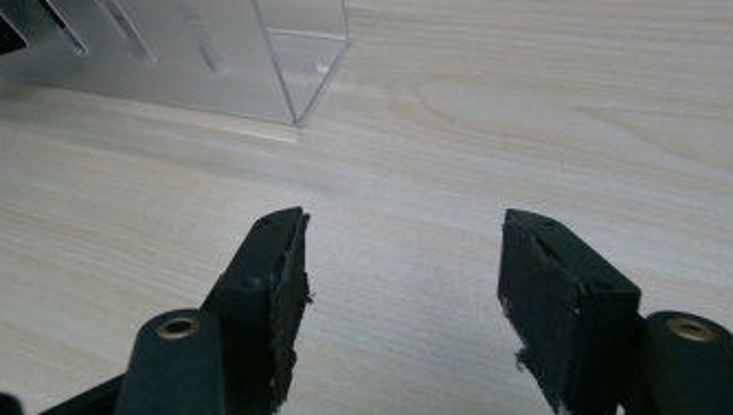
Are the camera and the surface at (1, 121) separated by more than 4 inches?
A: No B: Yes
B: Yes
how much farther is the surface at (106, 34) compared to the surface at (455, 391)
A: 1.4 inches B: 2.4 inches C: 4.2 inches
B: 2.4 inches
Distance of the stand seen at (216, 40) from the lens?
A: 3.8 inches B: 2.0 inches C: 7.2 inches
C: 7.2 inches
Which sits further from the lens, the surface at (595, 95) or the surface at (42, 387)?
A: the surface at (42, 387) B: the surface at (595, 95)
B: the surface at (595, 95)
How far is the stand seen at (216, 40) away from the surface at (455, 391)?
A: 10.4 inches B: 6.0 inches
B: 6.0 inches
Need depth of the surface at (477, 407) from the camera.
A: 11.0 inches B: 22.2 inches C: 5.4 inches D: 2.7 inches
C: 5.4 inches
